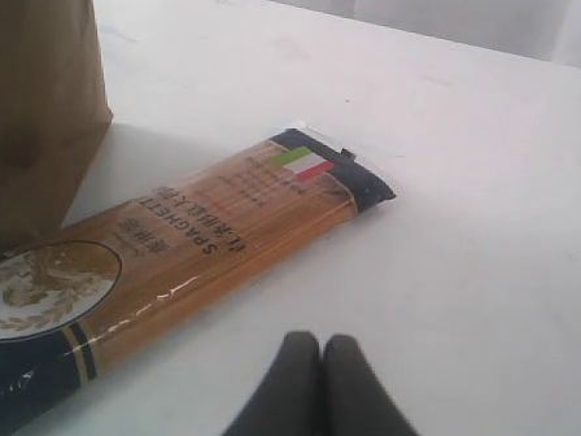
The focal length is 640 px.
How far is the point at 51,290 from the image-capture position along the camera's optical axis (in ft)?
0.957

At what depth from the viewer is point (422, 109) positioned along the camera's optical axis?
0.535m

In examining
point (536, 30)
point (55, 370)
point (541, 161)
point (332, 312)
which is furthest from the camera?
point (536, 30)

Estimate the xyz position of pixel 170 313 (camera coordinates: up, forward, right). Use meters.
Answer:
(-0.044, 0.302, -0.056)

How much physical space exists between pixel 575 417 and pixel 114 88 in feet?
1.263

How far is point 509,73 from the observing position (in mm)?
616

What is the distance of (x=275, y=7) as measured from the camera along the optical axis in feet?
2.195

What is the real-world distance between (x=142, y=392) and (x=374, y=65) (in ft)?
1.313

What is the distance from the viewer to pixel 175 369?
30.1cm

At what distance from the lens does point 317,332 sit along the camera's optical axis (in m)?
0.328

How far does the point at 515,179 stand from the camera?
1.531 feet

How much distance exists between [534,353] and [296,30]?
1.345 ft

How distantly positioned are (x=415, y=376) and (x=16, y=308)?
18.5 cm

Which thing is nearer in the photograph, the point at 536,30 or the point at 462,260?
the point at 462,260

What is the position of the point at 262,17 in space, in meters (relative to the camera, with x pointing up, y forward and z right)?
(0.202, 0.645, -0.028)

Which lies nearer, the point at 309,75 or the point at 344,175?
the point at 344,175

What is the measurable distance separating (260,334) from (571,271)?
20.4 centimetres

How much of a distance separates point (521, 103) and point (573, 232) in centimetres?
18.5

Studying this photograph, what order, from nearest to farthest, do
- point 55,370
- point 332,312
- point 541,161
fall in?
point 55,370 → point 332,312 → point 541,161

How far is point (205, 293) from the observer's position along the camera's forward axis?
315 mm

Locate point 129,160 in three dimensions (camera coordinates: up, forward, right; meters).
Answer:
(0.038, 0.424, -0.105)

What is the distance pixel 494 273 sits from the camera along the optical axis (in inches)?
15.04
